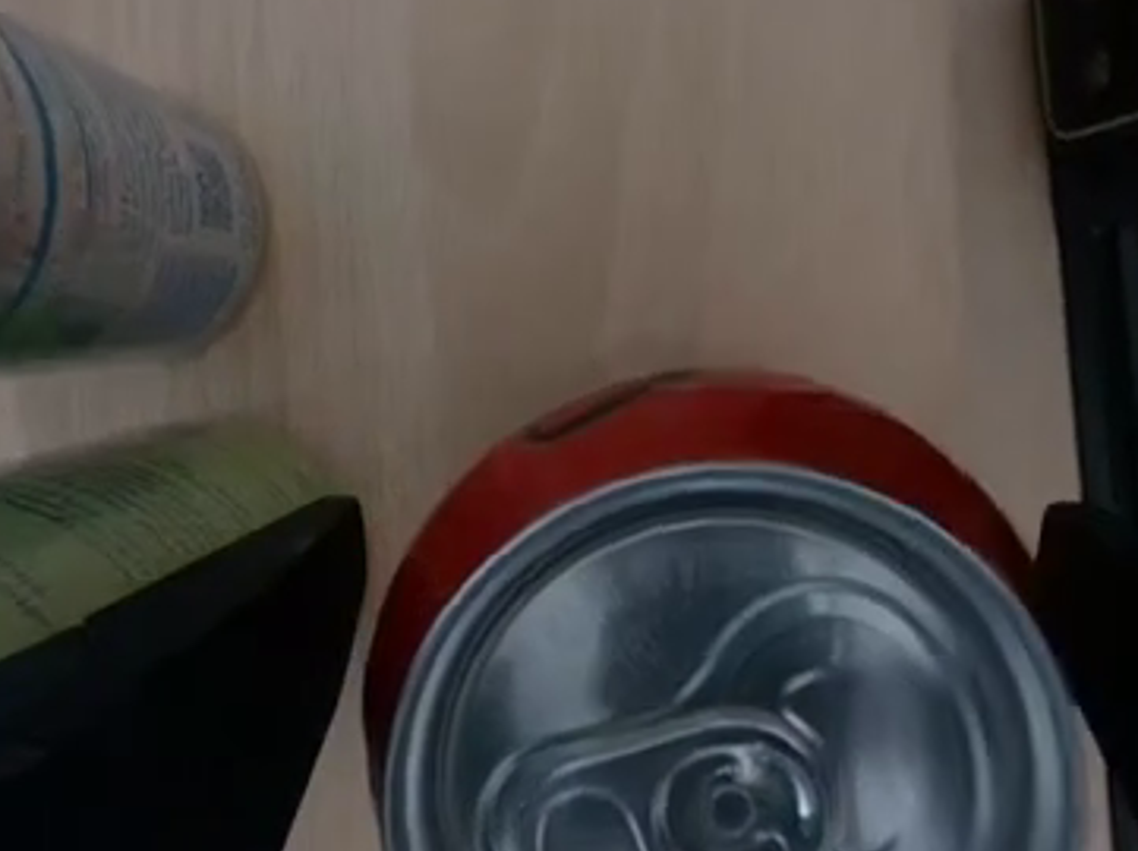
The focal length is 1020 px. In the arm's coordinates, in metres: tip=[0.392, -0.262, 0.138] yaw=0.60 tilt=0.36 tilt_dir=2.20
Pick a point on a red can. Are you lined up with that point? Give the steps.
Red can: pixel (723, 710)
Where the gripper would land: (713, 552)
Gap right in the image ≈ -0.001 m
Gap up in the image ≈ -0.009 m
Image right, in the arm's axes = (cos(yaw), sin(yaw)) = (cos(0.60), sin(0.60)) = (0.825, 0.565)
Image up, in the arm's axes = (-sin(yaw), cos(yaw)) = (-0.565, 0.825)
Move = gap right · image right + gap up · image up = -0.001 · (0.825, 0.565) + (-0.009) · (-0.565, 0.825) = (0.004, -0.008) m
Goal = tip + move = (0.392, -0.262) + (0.004, -0.008) = (0.396, -0.270) m
Length of the move = √(0.004² + (-0.008)²) = 0.009 m
Lined up (within 0.02 m)? 0.009 < 0.02, so yes
